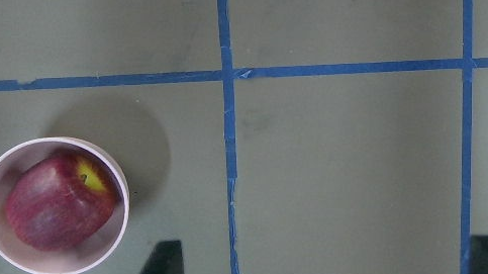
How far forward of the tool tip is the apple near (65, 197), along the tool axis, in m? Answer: 0.20 metres along the approach axis.
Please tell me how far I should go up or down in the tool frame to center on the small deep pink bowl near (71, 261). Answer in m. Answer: Move 0.12 metres down.
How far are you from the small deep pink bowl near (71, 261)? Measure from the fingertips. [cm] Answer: Approximately 33 centimetres.
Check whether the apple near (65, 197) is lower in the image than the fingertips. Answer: No.
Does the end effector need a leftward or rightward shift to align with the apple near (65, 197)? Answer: Left, that's it.
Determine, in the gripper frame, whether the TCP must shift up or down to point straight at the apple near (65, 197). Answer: The gripper should go down.
